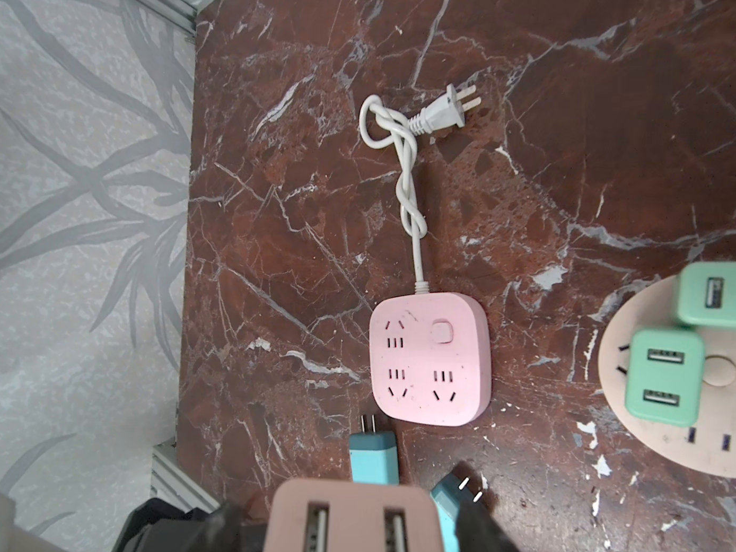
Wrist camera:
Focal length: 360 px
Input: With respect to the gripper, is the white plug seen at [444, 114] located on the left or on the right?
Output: right
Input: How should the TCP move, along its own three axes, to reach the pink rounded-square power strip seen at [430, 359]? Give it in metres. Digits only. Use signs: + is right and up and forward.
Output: [0.071, -0.072, 0.177]
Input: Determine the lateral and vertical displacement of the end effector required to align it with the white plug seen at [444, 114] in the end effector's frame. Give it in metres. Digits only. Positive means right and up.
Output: [0.083, 0.091]
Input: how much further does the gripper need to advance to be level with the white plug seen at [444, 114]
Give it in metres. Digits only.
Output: 0.259
